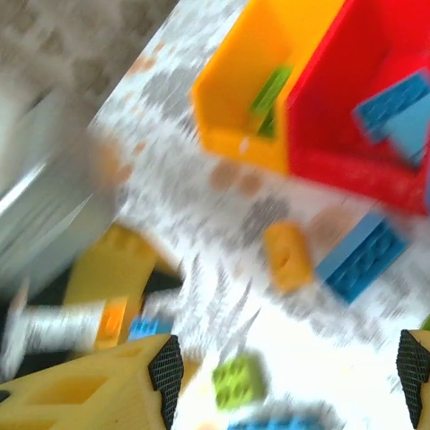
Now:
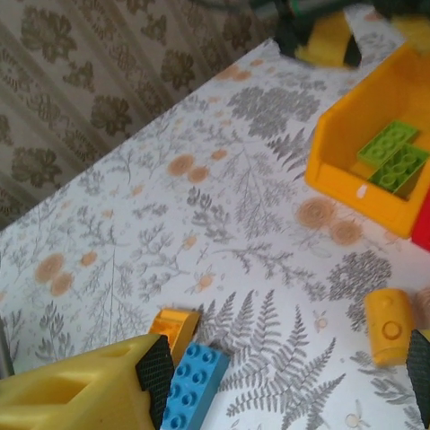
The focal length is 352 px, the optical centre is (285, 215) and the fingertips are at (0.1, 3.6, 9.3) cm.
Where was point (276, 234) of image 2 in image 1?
[194, 204]
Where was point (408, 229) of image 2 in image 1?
[284, 167]
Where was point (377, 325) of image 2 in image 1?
[275, 257]
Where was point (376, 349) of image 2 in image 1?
[278, 277]
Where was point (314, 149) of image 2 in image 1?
[198, 119]
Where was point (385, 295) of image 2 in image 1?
[273, 231]
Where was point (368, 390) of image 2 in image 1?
[280, 316]
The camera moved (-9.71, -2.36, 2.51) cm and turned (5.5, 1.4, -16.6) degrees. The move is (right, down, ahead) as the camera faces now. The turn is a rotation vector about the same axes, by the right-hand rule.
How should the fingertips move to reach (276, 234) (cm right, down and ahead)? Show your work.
Match in image 1: (194, 204)
Lens distortion: small
With the camera's turn undone = (194, 204) rotated by (-5.5, -1.4, 16.6) degrees = (187, 210)
Disparity in x = 187 - 276 = -89 px
Pixels from centre = 187 - 285 = -98 px
Depth = (focal length * move right - pixels from centre * move ahead) / disparity = (352 * (-9.71) - (-98) * 2.51) / (-89) = (-3417.92 - (-245.98)) / (-89) = -3171.94 / (-89) = 35.6 cm
Right of the camera = (x - centre x) * depth / focal length = (276 - 285) * 35.6 / 352 = -0.9 cm
Down from the camera = (y - centre y) * depth / focal length = (234 - 215) * 35.6 / 352 = 1.9 cm
Offset = (right, down, depth) - fingertips = (-0.9, 1.9, 35.6) - (0.1, 3.6, 9.3) = (-1.0, -1.7, 26.3) cm
Is that point where the fingertips would close? no
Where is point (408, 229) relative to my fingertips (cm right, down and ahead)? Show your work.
Match in image 1: (284, 167)
Lens distortion: small
With the camera's turn undone = (284, 167) rotated by (-5.5, -1.4, 16.6) degrees = (284, 201)
Disparity in x = 284 - 408 = -124 px
Pixels from centre = 284 - 285 = -1 px
Depth = (focal length * move right - pixels from centre * move ahead) / disparity = (352 * (-9.71) - (-1) * 2.51) / (-124) = (-3417.92 - (-2.51)) / (-124) = -3415.41 / (-124) = 27.5 cm
Right of the camera = (x - centre x) * depth / focal length = (408 - 285) * 27.5 / 352 = 9.6 cm
Down from the camera = (y - centre y) * depth / focal length = (229 - 215) * 27.5 / 352 = 1.1 cm
Offset = (right, down, depth) - fingertips = (9.6, 1.1, 27.5) - (0.1, 3.6, 9.3) = (9.5, -2.5, 18.2) cm
Is that point where the fingertips would close? no
